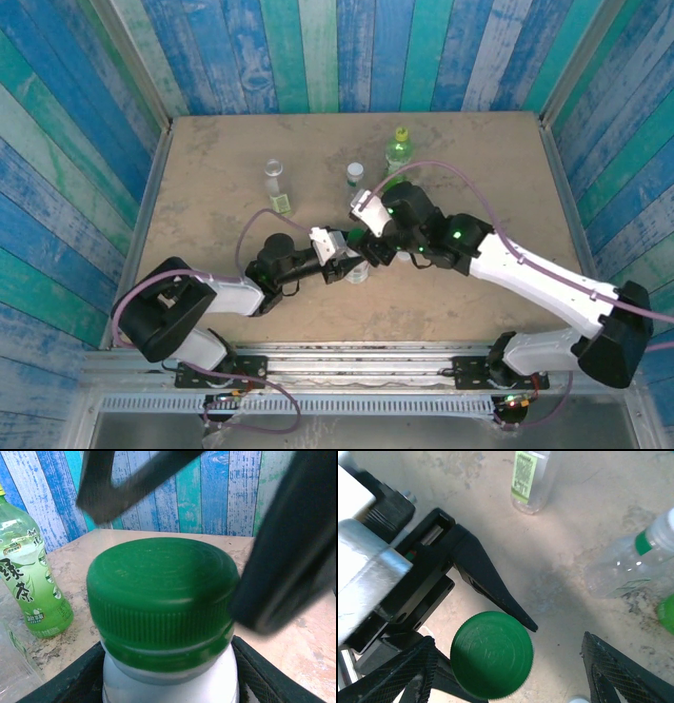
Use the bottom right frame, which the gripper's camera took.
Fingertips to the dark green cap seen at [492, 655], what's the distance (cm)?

0.9

